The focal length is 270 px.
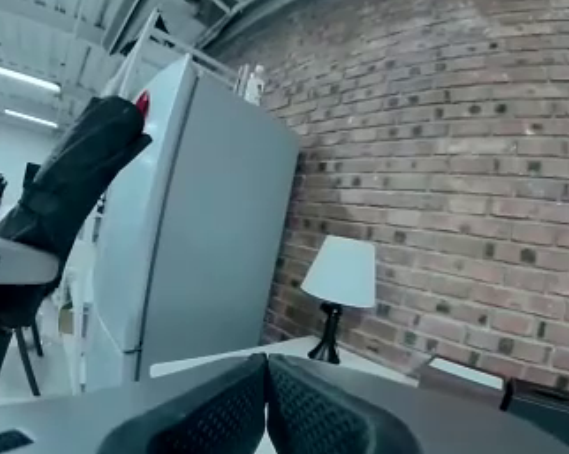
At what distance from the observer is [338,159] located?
977 millimetres

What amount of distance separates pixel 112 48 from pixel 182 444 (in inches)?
120.87

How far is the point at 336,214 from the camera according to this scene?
0.946 m

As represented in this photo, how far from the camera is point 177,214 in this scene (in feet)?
2.256

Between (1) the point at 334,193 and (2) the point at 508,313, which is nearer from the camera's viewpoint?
(2) the point at 508,313

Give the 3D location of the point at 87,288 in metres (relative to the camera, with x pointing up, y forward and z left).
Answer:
(-0.260, 0.947, 0.826)

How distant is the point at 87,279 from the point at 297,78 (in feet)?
4.326

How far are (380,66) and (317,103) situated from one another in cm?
30.4

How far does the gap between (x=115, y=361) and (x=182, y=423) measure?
2.615 ft

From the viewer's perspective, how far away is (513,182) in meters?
0.583

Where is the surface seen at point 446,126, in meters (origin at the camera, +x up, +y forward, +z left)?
(0.305, 0.722, -0.492)

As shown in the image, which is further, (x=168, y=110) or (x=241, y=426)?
(x=168, y=110)

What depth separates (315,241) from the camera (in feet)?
3.252

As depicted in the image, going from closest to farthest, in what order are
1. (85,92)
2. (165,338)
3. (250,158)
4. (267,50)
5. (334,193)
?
(165,338) < (250,158) < (334,193) < (267,50) < (85,92)

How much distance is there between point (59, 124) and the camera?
4.117 metres

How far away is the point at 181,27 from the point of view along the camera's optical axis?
1.680 m

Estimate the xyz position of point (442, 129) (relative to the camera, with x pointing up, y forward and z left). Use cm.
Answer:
(29.5, 72.9, -48.3)

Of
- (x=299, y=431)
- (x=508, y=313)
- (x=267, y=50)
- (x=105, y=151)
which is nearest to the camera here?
(x=299, y=431)

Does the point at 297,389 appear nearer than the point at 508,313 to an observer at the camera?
Yes

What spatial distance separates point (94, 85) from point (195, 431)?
496.7cm

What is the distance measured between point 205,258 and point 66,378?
4.205 feet

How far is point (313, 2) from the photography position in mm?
1202

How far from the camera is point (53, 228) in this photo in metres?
0.170
